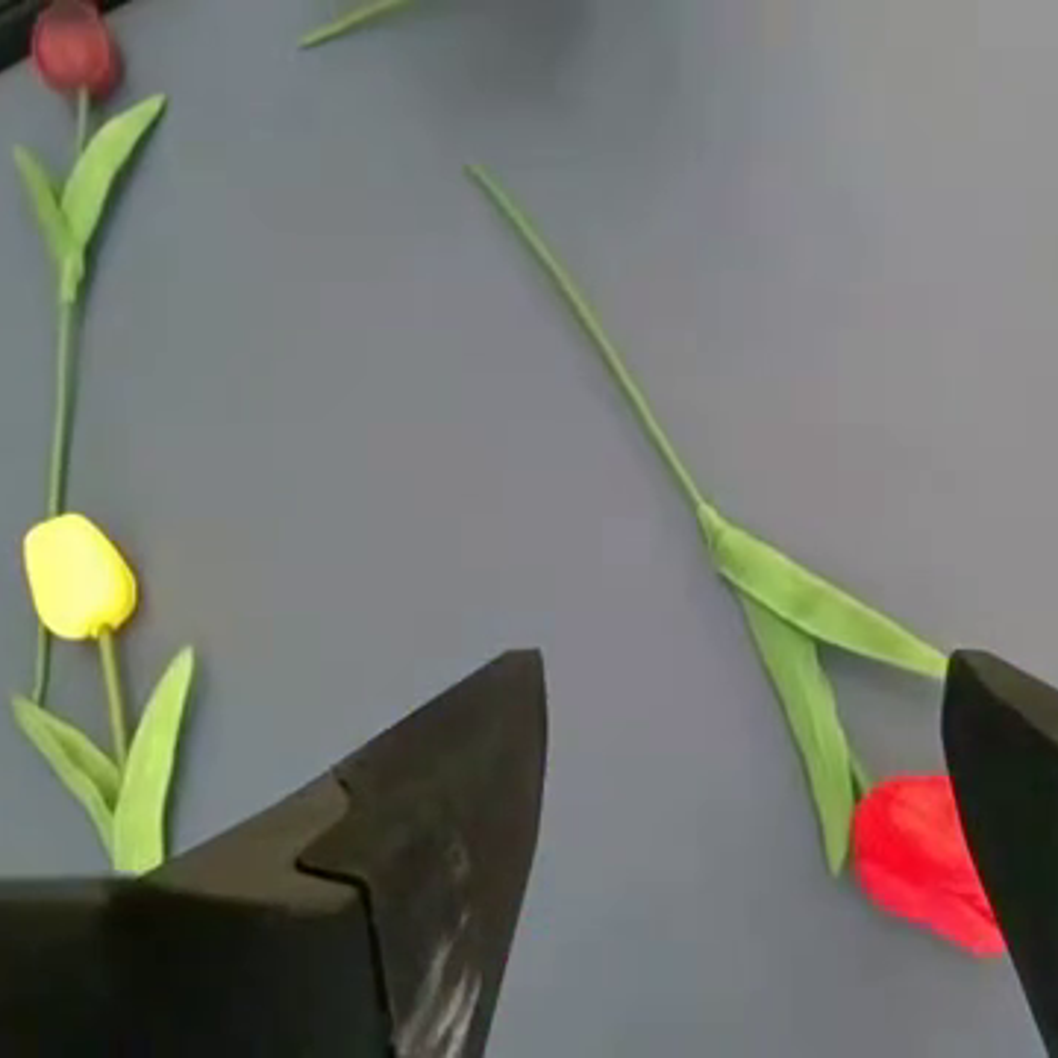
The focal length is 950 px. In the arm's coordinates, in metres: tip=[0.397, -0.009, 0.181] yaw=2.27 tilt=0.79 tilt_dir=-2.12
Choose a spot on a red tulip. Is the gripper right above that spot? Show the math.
Red tulip: at (921, 862)
Where the gripper would land: (883, 815)
Gap right in the picture ≈ 0.008 m
Gap up in the picture ≈ -0.011 m
Picture right, in the arm's axes = (cos(yaw), sin(yaw)) = (cos(2.27), sin(2.27)) = (-0.644, 0.765)
Picture up, in the arm's axes = (-sin(yaw), cos(yaw)) = (-0.765, -0.644)
Move = gap right * picture right + gap up * picture up = 0.008 * (-0.644, 0.765) + (-0.011) * (-0.765, -0.644) = (0.003, 0.013) m
Goal = tip + move = (0.397, -0.009) + (0.003, 0.013) = (0.400, 0.004) m
Length of the move = sqrt(0.003^2 + 0.013^2) = 0.013 m
Lined up (within 0.02 m)? 0.013 < 0.02, so yes
